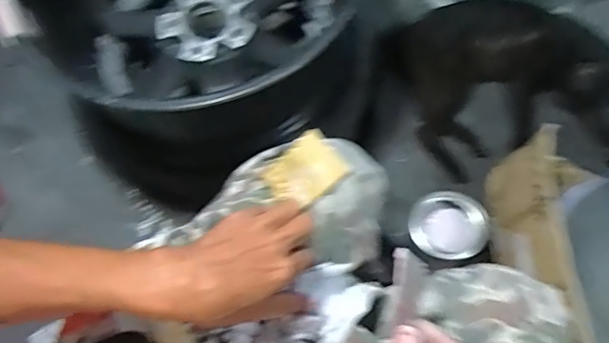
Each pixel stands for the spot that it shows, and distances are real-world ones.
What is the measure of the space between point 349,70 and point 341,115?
0.261 ft

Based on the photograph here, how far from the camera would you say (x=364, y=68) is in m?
0.842

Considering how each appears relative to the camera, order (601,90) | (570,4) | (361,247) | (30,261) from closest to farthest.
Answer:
(30,261)
(361,247)
(601,90)
(570,4)

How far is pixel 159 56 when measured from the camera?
2.708 ft

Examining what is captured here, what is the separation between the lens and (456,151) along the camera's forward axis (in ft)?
3.141

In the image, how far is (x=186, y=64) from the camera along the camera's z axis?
806 mm

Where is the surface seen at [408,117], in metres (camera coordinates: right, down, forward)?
(0.196, -0.102, 0.967)

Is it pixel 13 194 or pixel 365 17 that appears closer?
pixel 365 17

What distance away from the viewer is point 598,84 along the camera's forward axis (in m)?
0.944

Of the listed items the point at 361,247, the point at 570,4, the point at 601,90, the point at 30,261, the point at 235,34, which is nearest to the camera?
the point at 30,261

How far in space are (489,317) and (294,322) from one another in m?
0.172

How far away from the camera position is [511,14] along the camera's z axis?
3.198ft

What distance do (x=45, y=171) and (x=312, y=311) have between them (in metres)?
0.743

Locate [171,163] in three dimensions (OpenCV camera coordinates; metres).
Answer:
(-0.206, -0.013, 0.796)

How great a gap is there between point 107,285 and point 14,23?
0.424m

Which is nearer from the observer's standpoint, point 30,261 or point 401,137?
point 30,261

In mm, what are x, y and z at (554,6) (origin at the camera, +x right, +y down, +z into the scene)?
(534, -352, 1096)

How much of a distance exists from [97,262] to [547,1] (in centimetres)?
106.0

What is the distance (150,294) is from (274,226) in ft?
0.377

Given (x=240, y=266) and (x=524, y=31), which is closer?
(x=240, y=266)

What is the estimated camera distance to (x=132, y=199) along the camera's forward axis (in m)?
0.949

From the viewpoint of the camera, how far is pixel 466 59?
97.2cm

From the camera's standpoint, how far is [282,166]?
20.98 inches
